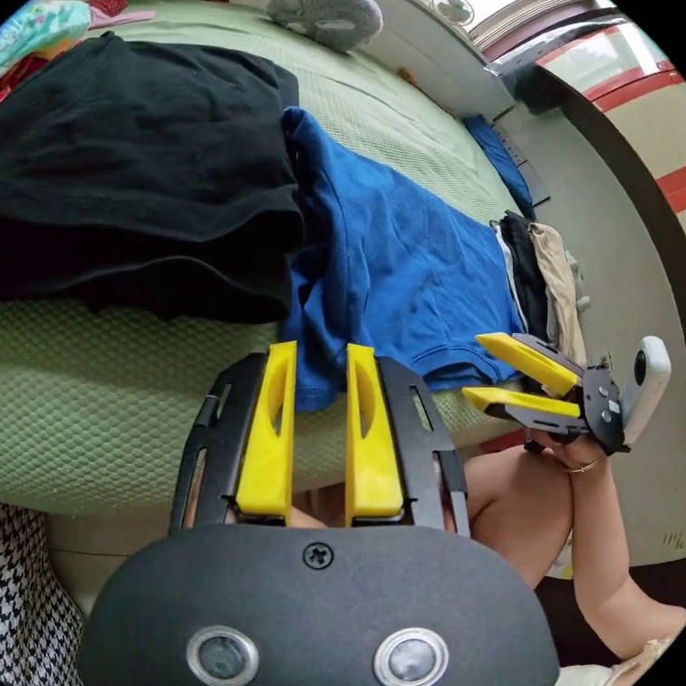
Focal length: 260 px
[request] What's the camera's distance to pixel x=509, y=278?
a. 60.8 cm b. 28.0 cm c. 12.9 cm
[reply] a.
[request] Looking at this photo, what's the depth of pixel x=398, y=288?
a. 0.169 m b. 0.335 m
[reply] b.
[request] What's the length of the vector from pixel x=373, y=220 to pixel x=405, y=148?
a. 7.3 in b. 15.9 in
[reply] b.
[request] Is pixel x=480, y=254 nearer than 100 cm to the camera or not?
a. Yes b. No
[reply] a.
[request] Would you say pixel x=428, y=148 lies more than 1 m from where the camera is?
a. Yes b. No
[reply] b.
